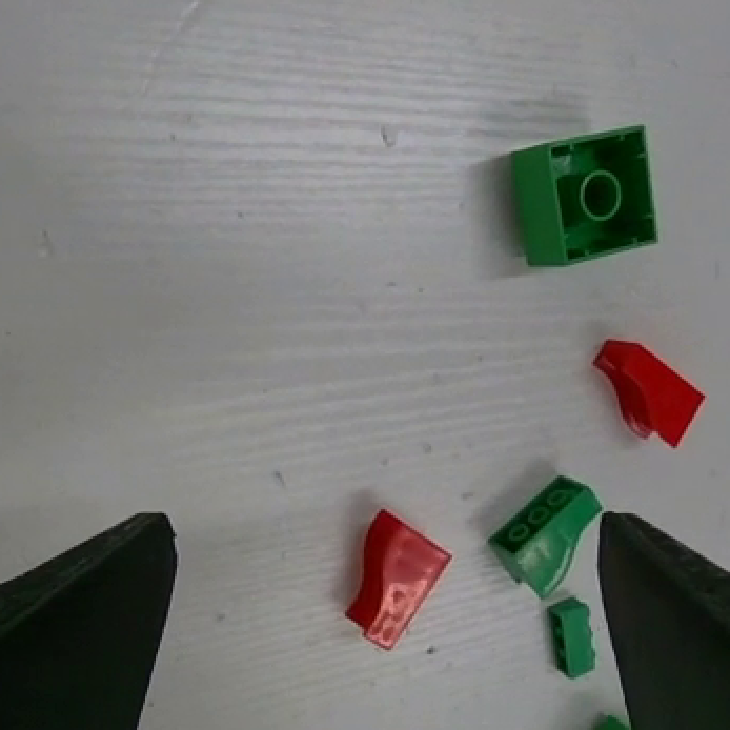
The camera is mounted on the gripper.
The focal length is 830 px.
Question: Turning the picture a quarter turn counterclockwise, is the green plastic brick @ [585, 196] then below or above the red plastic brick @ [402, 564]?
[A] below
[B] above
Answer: [B] above

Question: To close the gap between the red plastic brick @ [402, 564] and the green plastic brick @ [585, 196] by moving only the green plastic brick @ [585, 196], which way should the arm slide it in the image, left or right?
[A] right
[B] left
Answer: [B] left

